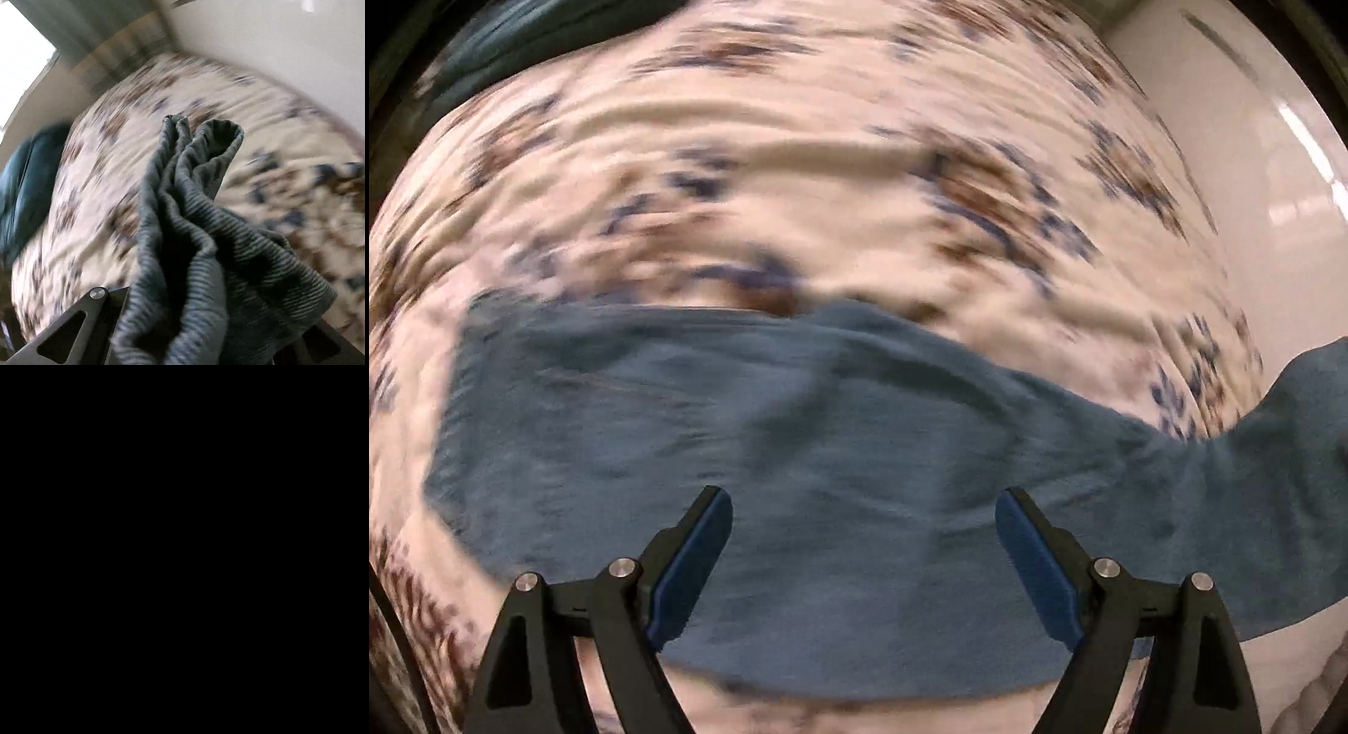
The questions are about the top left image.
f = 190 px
pixel [83, 118] depth (cm): 94.9
range to pixel [217, 88] (cm): 48.6
closest to lens, pixel [90, 263] or pixel [200, 142]: pixel [200, 142]
less depth (pixel [286, 124] vs pixel [179, 50]): pixel [286, 124]
distance camera to pixel [341, 267] (cm): 16.1
